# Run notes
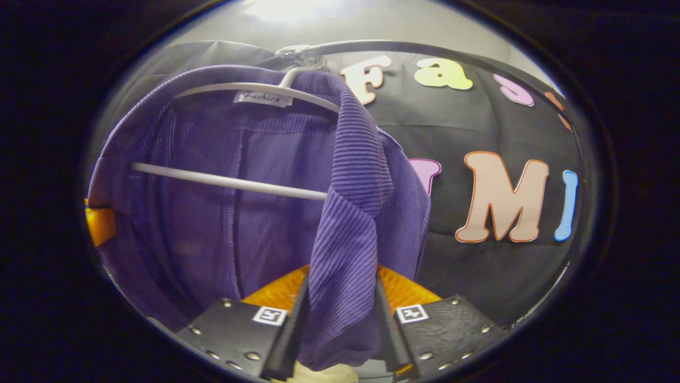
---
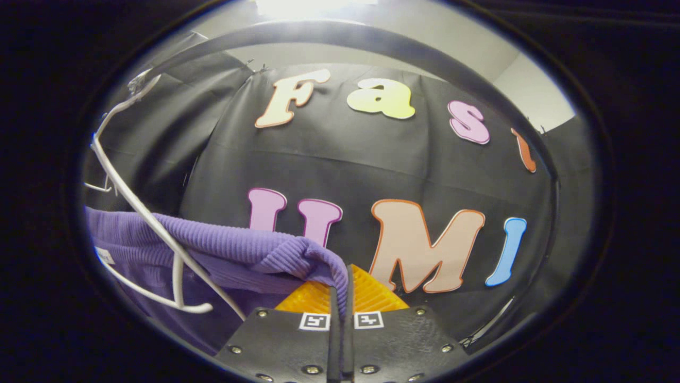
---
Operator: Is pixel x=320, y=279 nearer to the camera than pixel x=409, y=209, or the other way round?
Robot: Pixel x=320, y=279.
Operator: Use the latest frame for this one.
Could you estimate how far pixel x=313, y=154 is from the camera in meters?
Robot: Approximately 0.466 m.
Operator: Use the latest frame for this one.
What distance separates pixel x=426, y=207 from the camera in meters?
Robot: Approximately 0.397 m.
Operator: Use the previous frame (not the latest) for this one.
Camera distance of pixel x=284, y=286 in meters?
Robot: Approximately 0.095 m.
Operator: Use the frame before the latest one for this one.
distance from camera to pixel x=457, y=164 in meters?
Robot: Approximately 0.408 m.
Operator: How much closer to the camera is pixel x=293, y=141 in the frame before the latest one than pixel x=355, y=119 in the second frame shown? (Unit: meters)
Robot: 0.359 m.
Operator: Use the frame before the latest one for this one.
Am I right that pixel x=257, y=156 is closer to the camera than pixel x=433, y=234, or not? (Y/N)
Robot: Y.
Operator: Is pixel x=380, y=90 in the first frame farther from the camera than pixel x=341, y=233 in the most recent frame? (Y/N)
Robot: Y.
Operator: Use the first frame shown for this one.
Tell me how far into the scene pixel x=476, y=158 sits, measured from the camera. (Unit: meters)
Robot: Approximately 0.351 m.
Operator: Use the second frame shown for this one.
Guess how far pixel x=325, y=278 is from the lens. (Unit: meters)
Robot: Approximately 0.108 m.
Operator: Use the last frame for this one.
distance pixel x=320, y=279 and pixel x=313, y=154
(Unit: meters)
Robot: Approximately 0.417 m.
